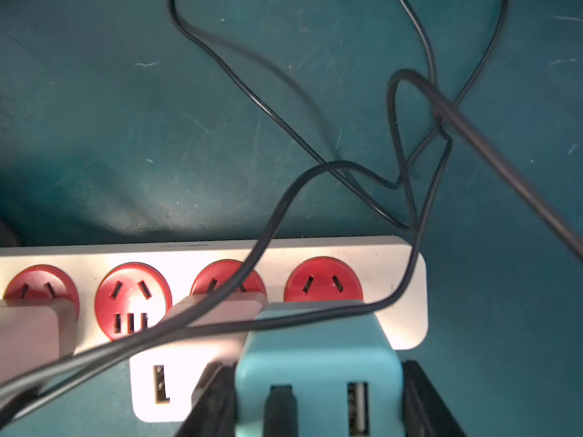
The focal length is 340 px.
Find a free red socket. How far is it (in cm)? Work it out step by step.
Position in the image: (324, 278)
Opposite edges: (287, 280), (358, 278)
Apparent span = sqrt((358 - 287)^2 + (280 - 278)^2) = 71 px
Real span ≈ 3.3 cm
Distance = focal length * real span / apparent span = 340 * 3.3 / 71 = 15.8 cm
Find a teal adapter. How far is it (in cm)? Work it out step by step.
Position in the image: (334, 359)
Opposite edges: (237, 397), (403, 388)
Apparent span = sqrt((403 - 237)^2 + (397 - 388)^2) = 166 px
Real span ≈ 3.9 cm
Distance = focal length * real span / apparent span = 340 * 3.9 / 166 = 8.0 cm
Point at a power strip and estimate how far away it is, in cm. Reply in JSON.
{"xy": [124, 282], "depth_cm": 15.8}
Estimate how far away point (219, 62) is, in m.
0.196
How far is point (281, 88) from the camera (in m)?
0.195
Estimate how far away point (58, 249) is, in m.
0.167
